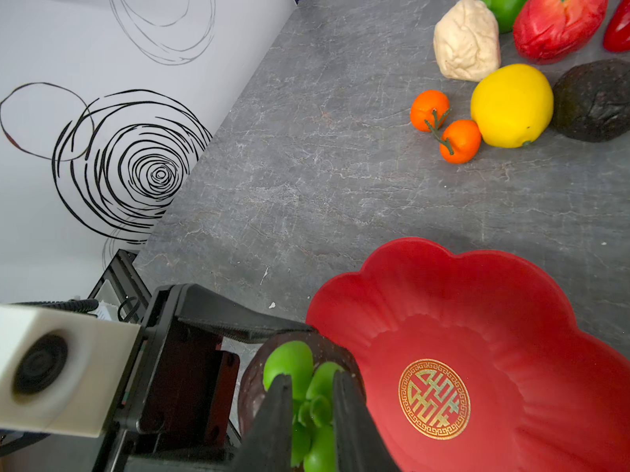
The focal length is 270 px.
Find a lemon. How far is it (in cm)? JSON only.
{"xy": [512, 99], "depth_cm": 25.0}
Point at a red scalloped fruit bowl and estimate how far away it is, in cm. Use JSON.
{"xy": [496, 389], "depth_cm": 22.3}
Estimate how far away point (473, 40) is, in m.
0.299
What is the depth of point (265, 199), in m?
0.441
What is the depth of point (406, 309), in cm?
27.4
